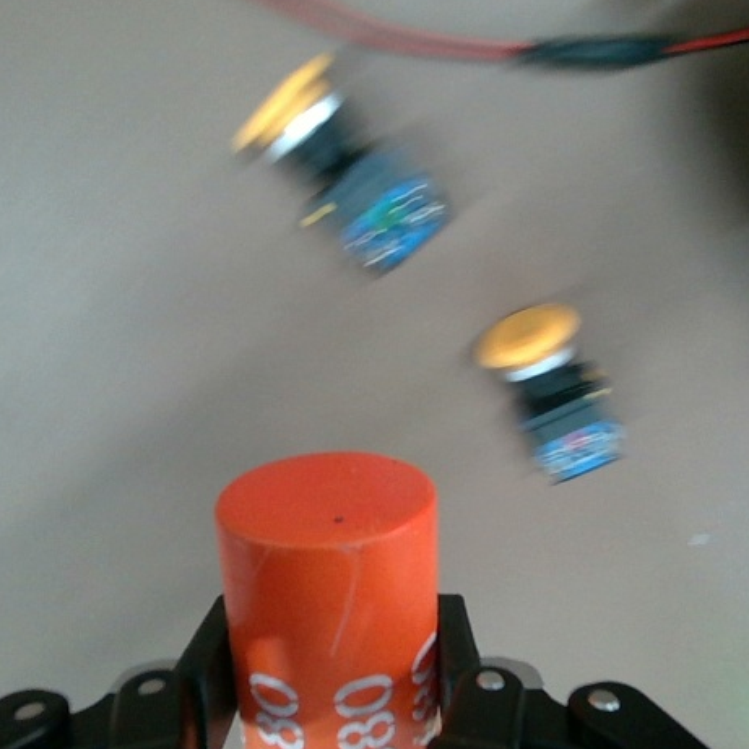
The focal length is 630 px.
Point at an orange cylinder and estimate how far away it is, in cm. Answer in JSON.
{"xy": [327, 535], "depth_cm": 11.8}
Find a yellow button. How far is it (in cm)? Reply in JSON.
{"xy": [532, 333], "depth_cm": 26.8}
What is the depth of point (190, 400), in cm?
30.6
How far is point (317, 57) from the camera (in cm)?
24.6
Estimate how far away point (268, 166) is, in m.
0.262
